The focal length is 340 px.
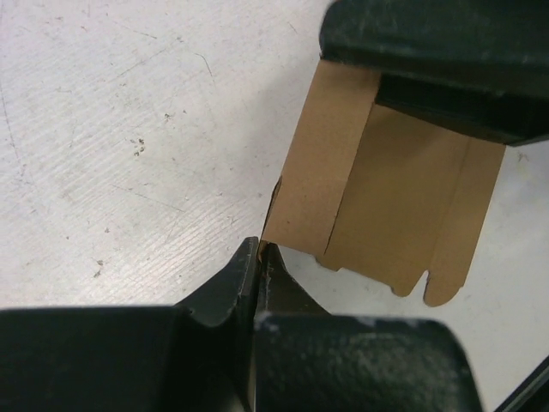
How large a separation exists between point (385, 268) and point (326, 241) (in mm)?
106

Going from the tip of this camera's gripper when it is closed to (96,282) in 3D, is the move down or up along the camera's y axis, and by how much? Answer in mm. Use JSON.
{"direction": "down", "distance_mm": 26}

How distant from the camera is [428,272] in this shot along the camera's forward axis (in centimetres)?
21.0

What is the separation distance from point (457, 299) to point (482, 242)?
0.04 m

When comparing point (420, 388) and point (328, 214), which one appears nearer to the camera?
point (420, 388)

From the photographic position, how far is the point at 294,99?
0.751 ft

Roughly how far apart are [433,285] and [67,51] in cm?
28.1

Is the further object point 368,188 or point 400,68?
point 368,188

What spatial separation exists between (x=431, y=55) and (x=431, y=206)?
128 mm

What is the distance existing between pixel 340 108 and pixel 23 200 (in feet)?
0.64

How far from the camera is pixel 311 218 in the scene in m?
0.12

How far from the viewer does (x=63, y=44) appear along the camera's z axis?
0.22m

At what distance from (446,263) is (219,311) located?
0.18 meters

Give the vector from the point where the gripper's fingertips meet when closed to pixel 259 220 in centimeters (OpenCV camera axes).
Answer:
(-0.3, -1.1, 6.2)

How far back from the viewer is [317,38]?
0.783ft

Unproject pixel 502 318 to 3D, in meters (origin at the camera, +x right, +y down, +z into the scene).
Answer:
(0.148, 0.069, 0.214)

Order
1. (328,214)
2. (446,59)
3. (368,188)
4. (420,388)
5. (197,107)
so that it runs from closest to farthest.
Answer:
(420,388), (446,59), (328,214), (368,188), (197,107)

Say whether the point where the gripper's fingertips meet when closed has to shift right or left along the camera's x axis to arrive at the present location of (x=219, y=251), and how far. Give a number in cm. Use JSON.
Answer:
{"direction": "left", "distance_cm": 2.8}

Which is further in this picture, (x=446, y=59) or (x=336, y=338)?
(x=446, y=59)

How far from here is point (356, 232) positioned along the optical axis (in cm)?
20.0

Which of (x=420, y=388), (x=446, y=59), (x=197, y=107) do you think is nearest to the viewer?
(x=420, y=388)

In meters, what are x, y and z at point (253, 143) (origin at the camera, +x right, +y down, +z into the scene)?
(-0.013, -0.043, 0.221)

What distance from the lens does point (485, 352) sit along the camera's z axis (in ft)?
0.69

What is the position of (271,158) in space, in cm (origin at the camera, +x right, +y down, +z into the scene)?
(-0.1, -3.3, 22.0)

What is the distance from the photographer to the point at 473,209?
20.7cm

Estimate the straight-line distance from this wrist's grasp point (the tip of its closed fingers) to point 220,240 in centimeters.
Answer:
6.4

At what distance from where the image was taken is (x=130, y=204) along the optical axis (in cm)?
20.6
